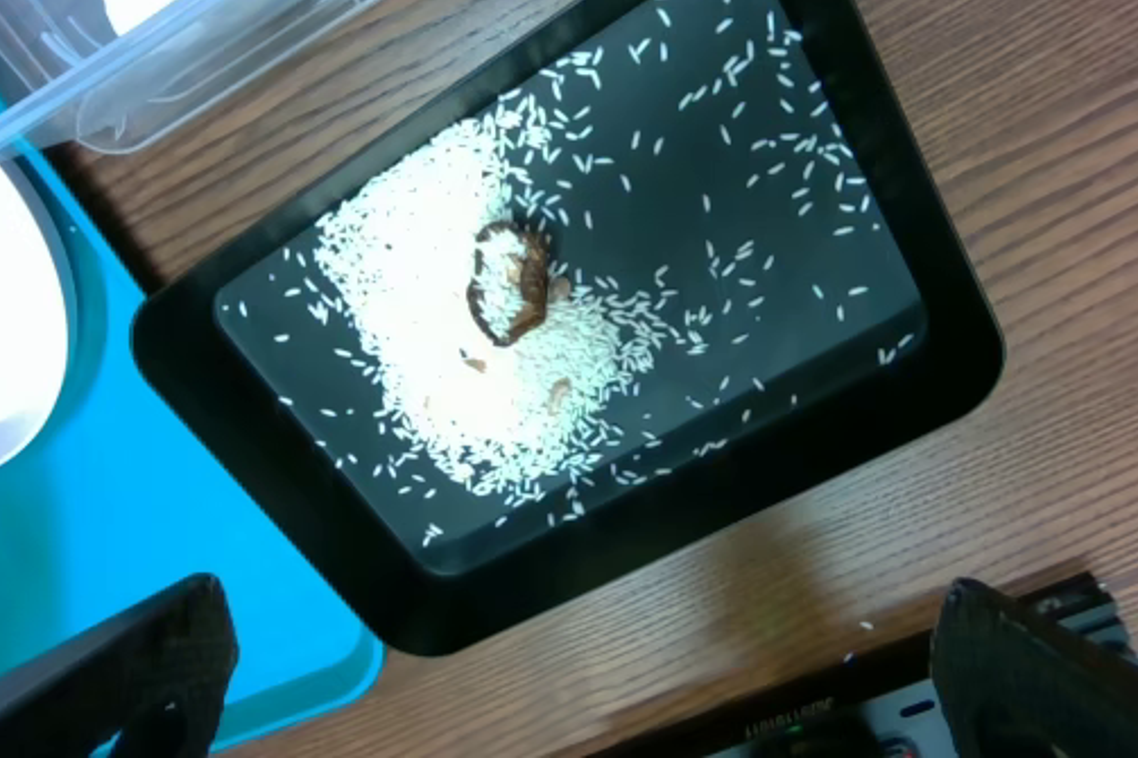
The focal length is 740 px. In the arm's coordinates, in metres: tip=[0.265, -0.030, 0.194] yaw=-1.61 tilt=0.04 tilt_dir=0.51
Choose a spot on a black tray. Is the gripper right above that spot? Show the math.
Black tray: at (840, 406)
Where the gripper would land: (593, 236)
Gap right in the image ≈ 0.101 m
Gap up in the image ≈ -0.066 m
Image right, in the arm's axes = (cos(yaw), sin(yaw)) = (cos(-1.61), sin(-1.61)) = (-0.039, -0.999)
Image up, in the arm's axes = (-sin(yaw), cos(yaw)) = (0.999, -0.039)
Move = gap right * image right + gap up * image up = 0.101 * (-0.039, -0.999) + (-0.066) * (0.999, -0.039) = (-0.070, -0.098) m
Target = tip + move = (0.265, -0.030) + (-0.070, -0.098) = (0.195, -0.128) m
Distance to move = sqrt((-0.070)^2 + (-0.098)^2) = 0.120 m
Lined up (within 0.02 m)? 0.120 >= 0.02, so no
